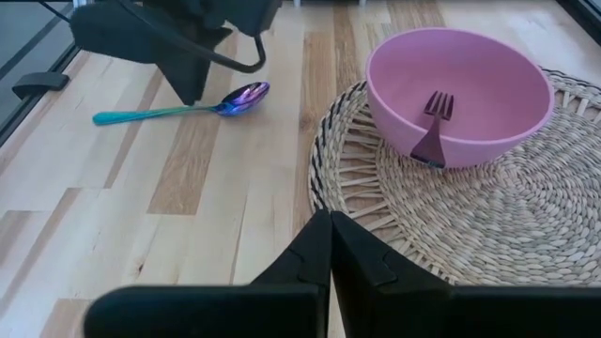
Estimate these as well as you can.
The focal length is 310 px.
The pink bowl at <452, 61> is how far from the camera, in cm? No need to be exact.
The depth is 31 centimeters.
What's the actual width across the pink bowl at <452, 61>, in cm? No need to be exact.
15 centimeters
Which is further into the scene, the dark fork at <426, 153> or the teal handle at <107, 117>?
I think the teal handle.
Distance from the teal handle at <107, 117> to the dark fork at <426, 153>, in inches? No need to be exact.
Roughly 14 inches in a straight line.
